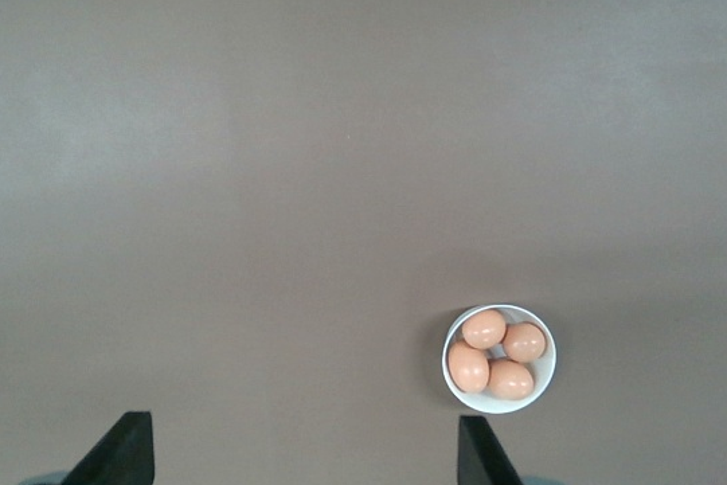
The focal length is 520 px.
Give me the side offset to the smooth tan egg at column 468, row 363, measured from the fingertips.
Answer:
14.3 cm right
What depth would a depth sensor at the camera report for the smooth tan egg at column 468, row 363?
Answer:
54.1 cm
